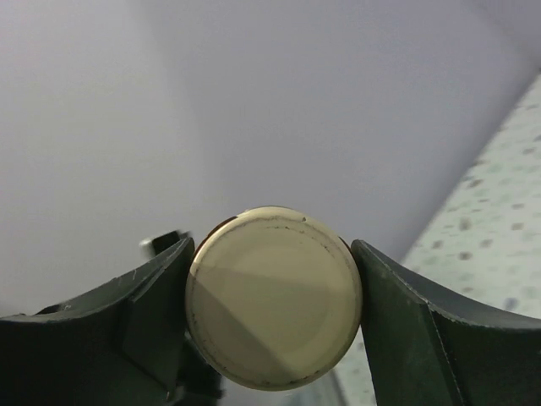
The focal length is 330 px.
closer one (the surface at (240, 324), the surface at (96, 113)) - the surface at (240, 324)
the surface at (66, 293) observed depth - 688 mm
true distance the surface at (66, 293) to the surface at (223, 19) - 629 mm
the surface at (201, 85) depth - 620 mm
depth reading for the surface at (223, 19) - 598 mm
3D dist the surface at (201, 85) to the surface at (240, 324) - 590 mm
